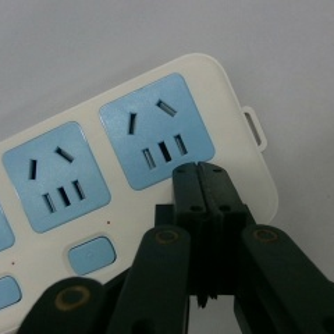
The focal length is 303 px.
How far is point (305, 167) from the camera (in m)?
0.138
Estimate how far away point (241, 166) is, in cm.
11.1
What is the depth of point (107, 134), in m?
0.113
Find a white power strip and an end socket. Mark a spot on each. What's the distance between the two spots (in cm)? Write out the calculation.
White power strip: at (87, 181), depth ≈ 11.4 cm
End socket: at (156, 128), depth ≈ 11.2 cm
Difference across the image ≈ 3.3 cm
Depth difference = 11.4 - 11.2 = 0.2 cm
Total distance = sqrt(difference across the image^2 + depth difference^2) = sqrt(3.3^2 + 0.2^2) = 3.3 cm
